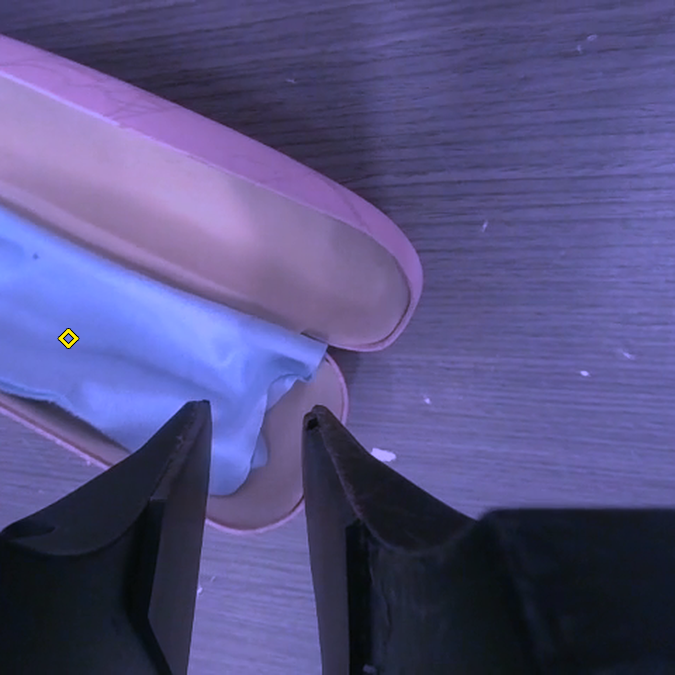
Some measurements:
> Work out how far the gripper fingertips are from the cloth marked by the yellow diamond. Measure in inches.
2.8 inches from the fingertips.
